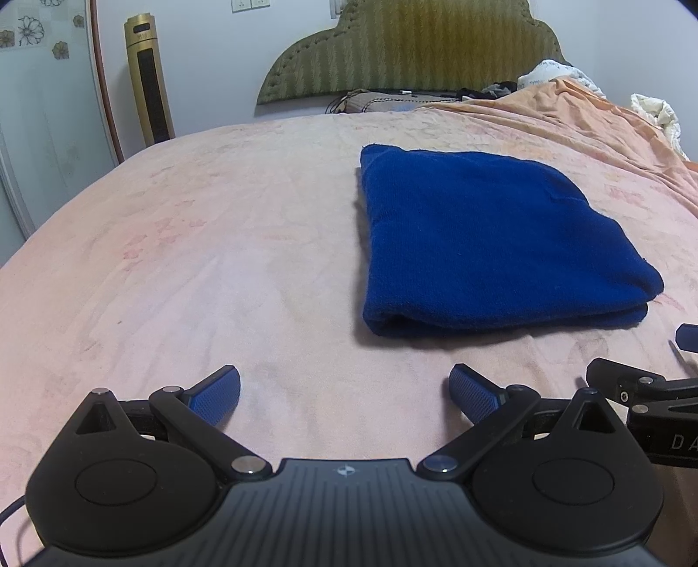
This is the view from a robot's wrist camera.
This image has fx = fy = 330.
Looking at this photo, is the bed at [217, 261] or the blue garment at [488, 236] farther from where the picture was taken?
=> bed
Which is closer to the camera if you compare the spot at pixel [443, 164] and the spot at pixel [282, 324]?
=> spot at pixel [282, 324]
Less than 100 inches from the camera: is that where the spot at pixel [505, 67] is?
=> Yes
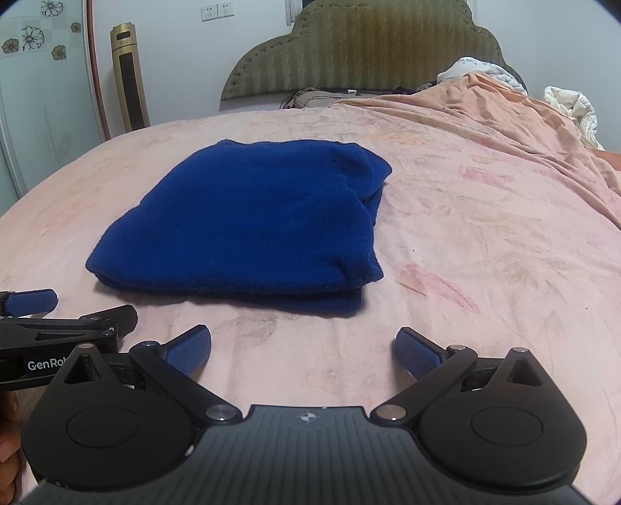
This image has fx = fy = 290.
Looking at this photo, is the spot at pixel [172, 124] or the orange blanket at [504, 115] farther from where the picture was taken?
=> spot at pixel [172, 124]
Which is closer to the camera if you compare the spot at pixel [207, 237] and the spot at pixel [97, 135]?
=> spot at pixel [207, 237]
Less than 4 inches from the camera: is that where the spot at pixel [290, 258] is?
=> No
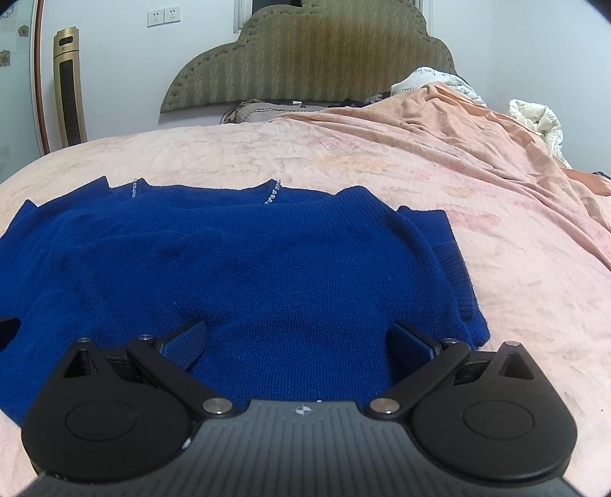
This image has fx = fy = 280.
Looking at this photo, is the blue sweater at [248, 267] or the olive headboard at [305, 57] farther from where the picture was taken?
=> olive headboard
Which is closer to the camera if you compare the spot at pixel [333, 180] and the peach blanket at [477, 126]?
=> spot at pixel [333, 180]
Less than 5 inches from the camera: is that where the spot at pixel [301, 210] is?
=> No
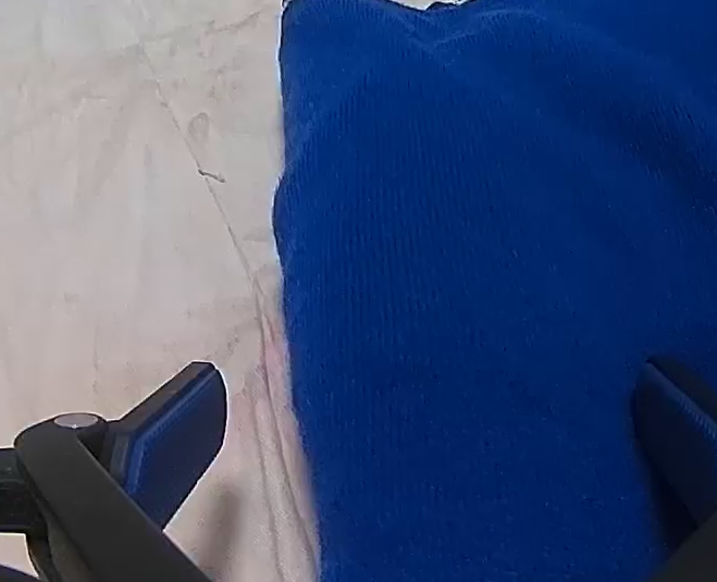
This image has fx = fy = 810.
Which is closer to the camera if you compare the spot at pixel [81, 111] and the blue knitted garment at [660, 155]?
=> blue knitted garment at [660, 155]
Less than 4 inches from the camera: is that where the spot at pixel [69, 240] is?
=> No
